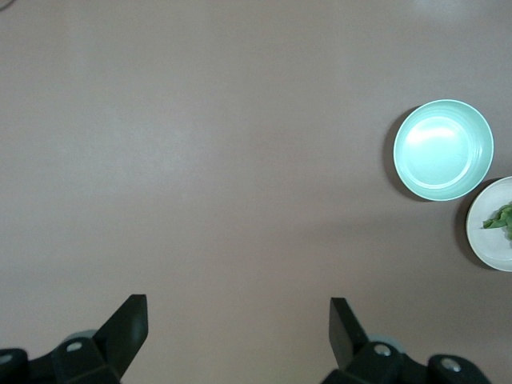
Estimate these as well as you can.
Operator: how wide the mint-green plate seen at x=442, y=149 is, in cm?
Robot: Approx. 19.5 centimeters.
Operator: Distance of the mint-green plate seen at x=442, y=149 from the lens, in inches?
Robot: Approx. 24.6 inches.
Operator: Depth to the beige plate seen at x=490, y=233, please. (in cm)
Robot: Approx. 64.4 centimeters.
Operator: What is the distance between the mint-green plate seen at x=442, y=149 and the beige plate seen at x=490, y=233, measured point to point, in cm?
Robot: Approx. 20.6 centimeters.
